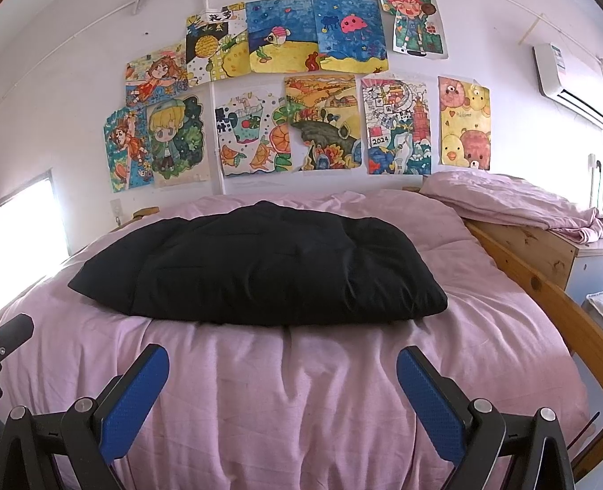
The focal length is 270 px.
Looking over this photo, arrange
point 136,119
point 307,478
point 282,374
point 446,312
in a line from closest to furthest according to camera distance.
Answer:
point 307,478
point 282,374
point 446,312
point 136,119

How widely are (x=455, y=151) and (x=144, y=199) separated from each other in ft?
4.261

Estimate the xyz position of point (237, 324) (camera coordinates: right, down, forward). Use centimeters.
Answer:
(-7.7, 9.6, 31.5)

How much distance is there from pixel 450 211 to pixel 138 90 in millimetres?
1195

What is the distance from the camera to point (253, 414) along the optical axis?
0.209 metres

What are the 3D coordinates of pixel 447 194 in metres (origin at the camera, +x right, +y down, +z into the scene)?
(0.412, -0.147, 0.683)

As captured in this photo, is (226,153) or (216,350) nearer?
(216,350)

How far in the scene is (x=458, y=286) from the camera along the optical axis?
0.375 meters

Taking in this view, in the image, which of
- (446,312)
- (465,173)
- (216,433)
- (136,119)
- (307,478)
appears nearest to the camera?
(307,478)

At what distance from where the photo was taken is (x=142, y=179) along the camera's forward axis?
985mm

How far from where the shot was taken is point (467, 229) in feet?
1.827

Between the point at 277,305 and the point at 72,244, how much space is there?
1485 millimetres

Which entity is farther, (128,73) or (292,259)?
(128,73)

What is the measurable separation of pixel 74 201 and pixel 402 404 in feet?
5.034

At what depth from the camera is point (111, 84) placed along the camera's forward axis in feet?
2.688

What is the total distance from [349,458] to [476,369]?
5.82 inches

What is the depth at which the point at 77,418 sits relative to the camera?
0.153 ft

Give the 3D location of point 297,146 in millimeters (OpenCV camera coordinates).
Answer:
(-10, -360, 949)

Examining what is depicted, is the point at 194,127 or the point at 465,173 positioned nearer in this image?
the point at 465,173

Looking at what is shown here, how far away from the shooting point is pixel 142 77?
820 millimetres

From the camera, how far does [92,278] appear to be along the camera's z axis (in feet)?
1.030

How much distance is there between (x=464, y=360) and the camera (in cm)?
21.9

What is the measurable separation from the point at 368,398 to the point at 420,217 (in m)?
0.516
